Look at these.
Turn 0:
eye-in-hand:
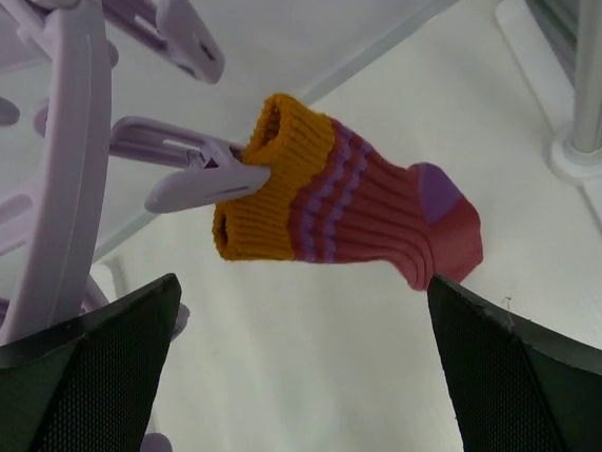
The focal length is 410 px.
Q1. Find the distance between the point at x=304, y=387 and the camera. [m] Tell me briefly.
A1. 0.48 m or so.

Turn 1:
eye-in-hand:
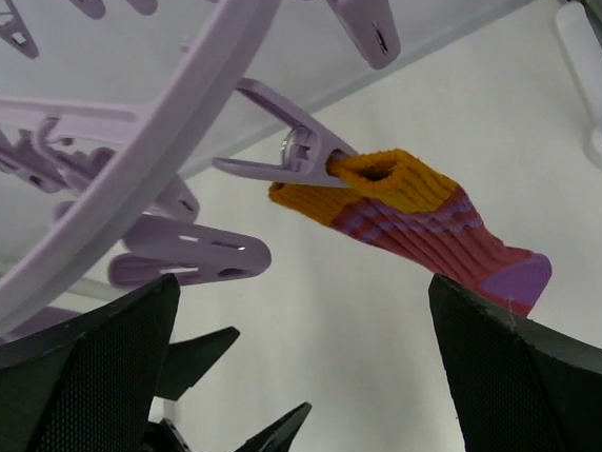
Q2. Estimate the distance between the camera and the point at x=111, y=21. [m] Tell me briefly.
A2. Somewhere near 0.50 m.

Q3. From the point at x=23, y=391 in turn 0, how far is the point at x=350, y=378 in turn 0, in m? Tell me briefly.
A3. About 0.42 m, straight-line.

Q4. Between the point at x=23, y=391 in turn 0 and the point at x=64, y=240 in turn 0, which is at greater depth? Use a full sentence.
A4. The point at x=64, y=240 in turn 0 is the more distant one.

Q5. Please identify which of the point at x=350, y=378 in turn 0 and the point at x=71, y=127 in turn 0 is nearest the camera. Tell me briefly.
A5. The point at x=71, y=127 in turn 0 is closer.

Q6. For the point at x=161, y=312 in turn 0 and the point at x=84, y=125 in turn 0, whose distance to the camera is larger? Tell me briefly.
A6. The point at x=161, y=312 in turn 0, it's more distant.

